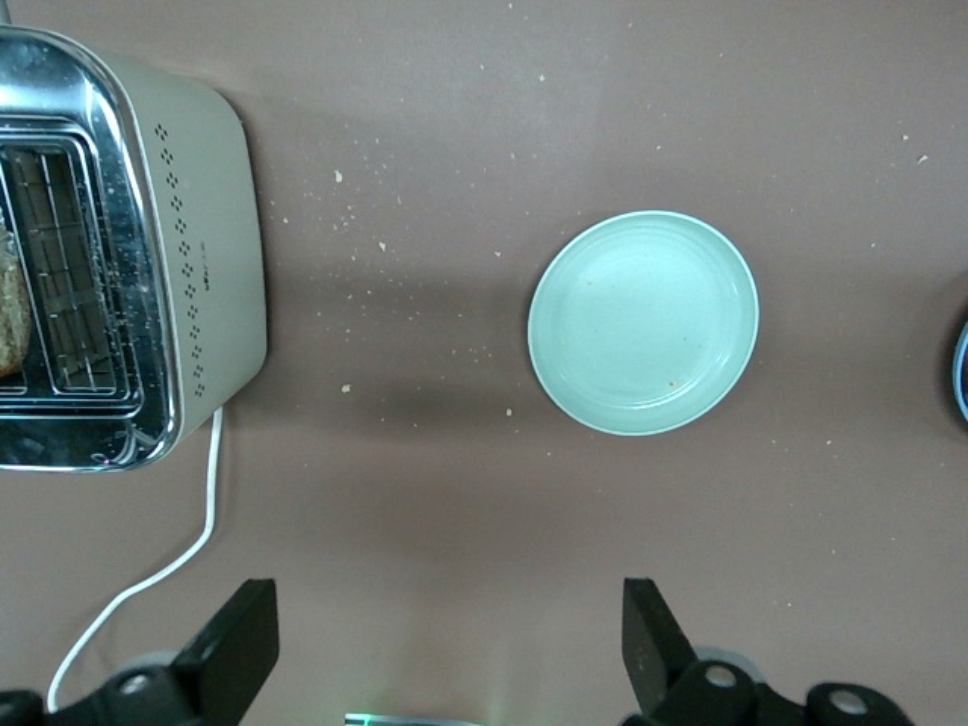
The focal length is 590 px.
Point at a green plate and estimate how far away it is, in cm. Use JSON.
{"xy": [643, 321], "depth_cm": 52.0}
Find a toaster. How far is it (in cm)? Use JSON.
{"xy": [132, 295], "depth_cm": 32.6}
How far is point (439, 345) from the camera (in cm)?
52.8
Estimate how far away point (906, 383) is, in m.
0.548
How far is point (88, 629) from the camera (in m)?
0.617
